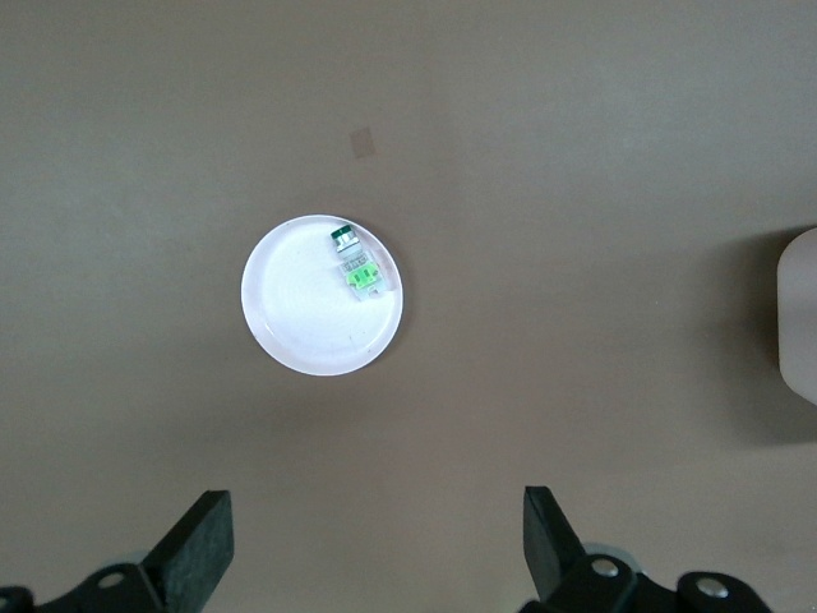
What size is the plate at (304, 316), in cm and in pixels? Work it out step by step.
Actual span ~ 18.5 cm
Opposite edges: (241, 295), (402, 295)
Span in the image = 402 - 241 = 161 px
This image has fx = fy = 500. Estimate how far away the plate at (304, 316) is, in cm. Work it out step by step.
Distance from the camera = focal length * actual span / span in the image = 500 * 18.5 / 161 = 57.5 cm
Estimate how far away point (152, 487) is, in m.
0.64
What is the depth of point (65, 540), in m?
0.65
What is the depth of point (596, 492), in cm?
61.2
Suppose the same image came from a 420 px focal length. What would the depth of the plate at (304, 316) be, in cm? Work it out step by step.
Distance from the camera = focal length * actual span / span in the image = 420 * 18.5 / 161 = 48.3 cm
